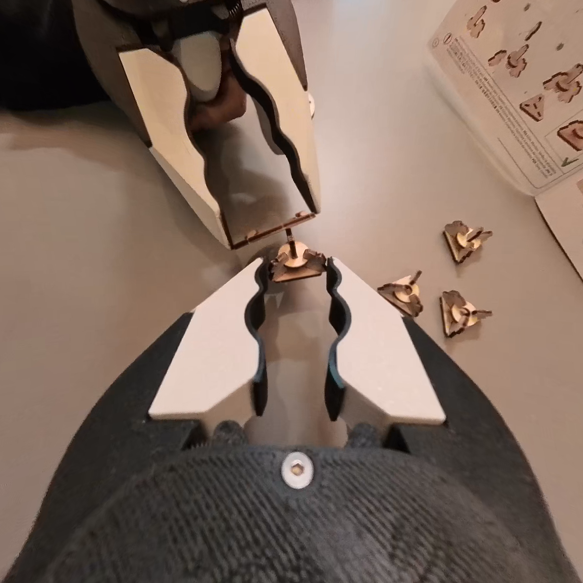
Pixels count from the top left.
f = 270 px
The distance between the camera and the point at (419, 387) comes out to 69 mm.
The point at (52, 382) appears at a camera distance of 172 mm.
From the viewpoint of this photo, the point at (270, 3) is 129 mm away.
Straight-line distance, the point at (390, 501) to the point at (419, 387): 30 mm.
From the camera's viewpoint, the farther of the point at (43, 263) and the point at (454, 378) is the point at (43, 263).
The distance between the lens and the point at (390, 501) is 47 mm.
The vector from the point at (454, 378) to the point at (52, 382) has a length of 217 mm.
